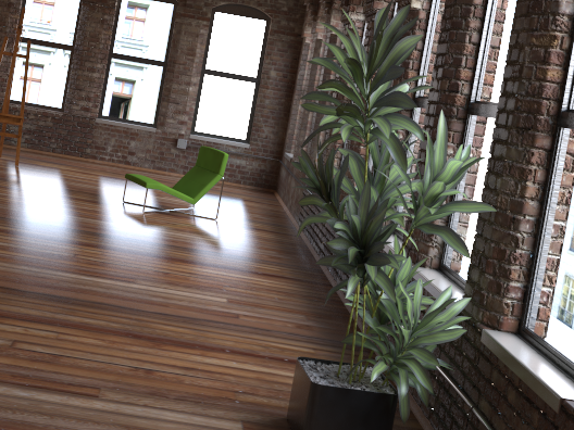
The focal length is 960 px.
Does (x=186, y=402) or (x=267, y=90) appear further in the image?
(x=267, y=90)

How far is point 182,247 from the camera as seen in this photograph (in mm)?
9098

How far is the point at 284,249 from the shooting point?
10.0 meters

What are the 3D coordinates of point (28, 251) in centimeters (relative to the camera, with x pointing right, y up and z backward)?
(-205, -29, -766)

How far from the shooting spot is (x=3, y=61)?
48.0 ft

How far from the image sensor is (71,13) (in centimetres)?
1479

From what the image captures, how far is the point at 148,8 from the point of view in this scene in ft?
48.8

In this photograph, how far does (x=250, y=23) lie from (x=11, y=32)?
3.75 meters

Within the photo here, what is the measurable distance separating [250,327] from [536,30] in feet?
9.90

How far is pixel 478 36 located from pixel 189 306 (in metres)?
2.73

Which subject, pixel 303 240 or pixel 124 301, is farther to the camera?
pixel 303 240

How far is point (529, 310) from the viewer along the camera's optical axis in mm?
4490

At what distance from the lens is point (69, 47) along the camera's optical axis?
14.8 m

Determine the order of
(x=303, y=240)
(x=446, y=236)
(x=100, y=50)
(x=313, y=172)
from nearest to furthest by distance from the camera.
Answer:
(x=446, y=236) → (x=313, y=172) → (x=303, y=240) → (x=100, y=50)

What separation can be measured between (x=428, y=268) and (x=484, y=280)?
135cm

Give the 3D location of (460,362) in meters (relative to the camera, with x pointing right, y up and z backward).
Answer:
(0.84, -0.70, -4.82)

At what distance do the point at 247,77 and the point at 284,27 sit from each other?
3.24 ft

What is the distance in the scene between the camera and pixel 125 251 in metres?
8.39

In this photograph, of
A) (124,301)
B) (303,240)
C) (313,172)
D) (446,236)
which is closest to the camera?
(446,236)

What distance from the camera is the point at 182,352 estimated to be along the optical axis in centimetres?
573

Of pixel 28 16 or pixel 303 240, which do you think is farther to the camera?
pixel 28 16

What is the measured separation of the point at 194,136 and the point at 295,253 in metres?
5.61

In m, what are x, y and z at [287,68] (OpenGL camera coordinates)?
(0.01, 2.30, -15.04)
